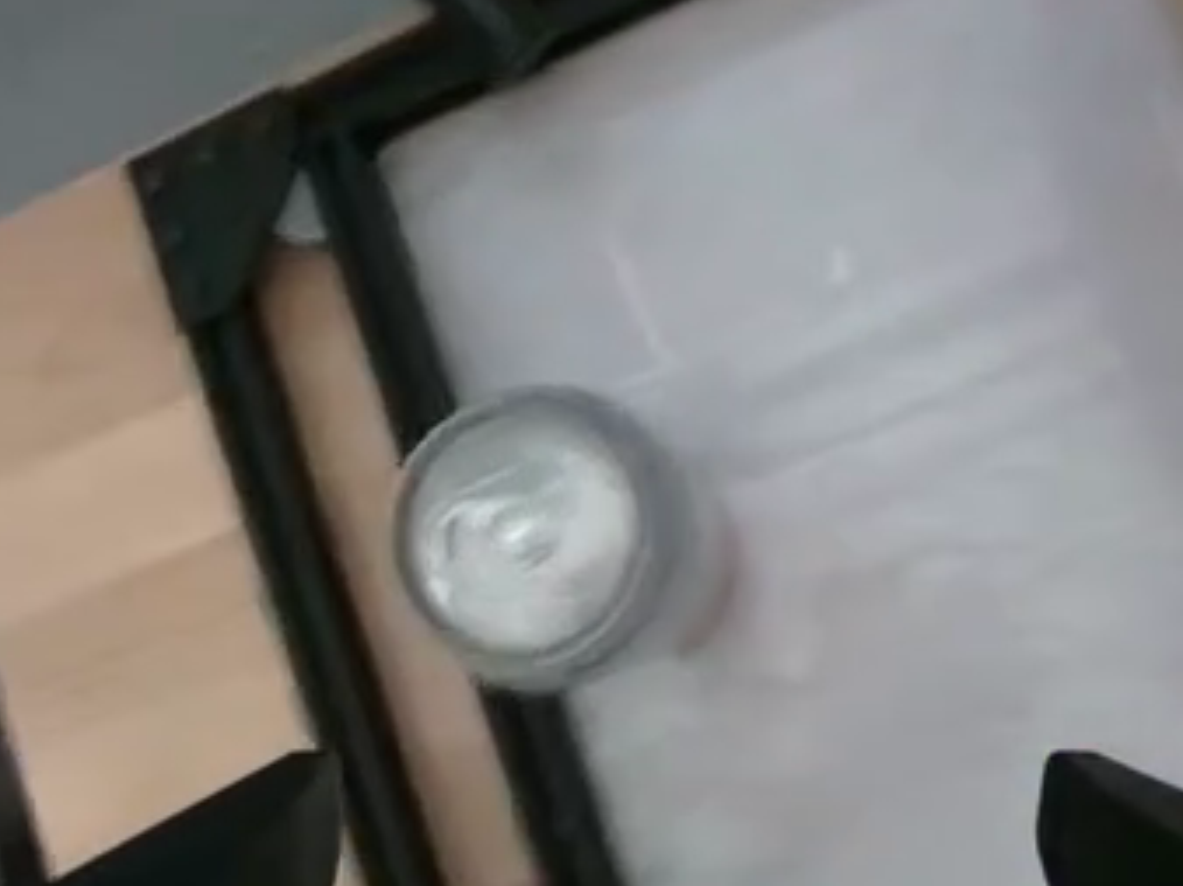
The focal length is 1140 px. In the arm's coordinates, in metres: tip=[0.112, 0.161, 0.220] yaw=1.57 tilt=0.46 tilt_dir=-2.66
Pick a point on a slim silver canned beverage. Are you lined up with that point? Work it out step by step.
Slim silver canned beverage: pixel (561, 558)
Going straight down, the gripper lands at: (789, 705)
Gap right in the picture ≈ -0.036 m
Gap up in the picture ≈ 0.032 m
Picture right, in the arm's axes = (cos(yaw), sin(yaw)) = (cos(1.57), sin(1.57)) = (0.001, 1.000)
Picture up, in the arm's axes = (-sin(yaw), cos(yaw)) = (-1.000, 0.001)
Move = gap right · picture right + gap up · picture up = -0.036 · (0.001, 1.000) + 0.032 · (-1.000, 0.001) = (-0.032, -0.036) m
Goal = tip + move = (0.112, 0.161) + (-0.032, -0.036) = (0.080, 0.125) m
Distance to move = √((-0.032)² + (-0.036)²) = 0.048 m
Lined up (within 0.02 m)? 0.048 ≥ 0.02, so no
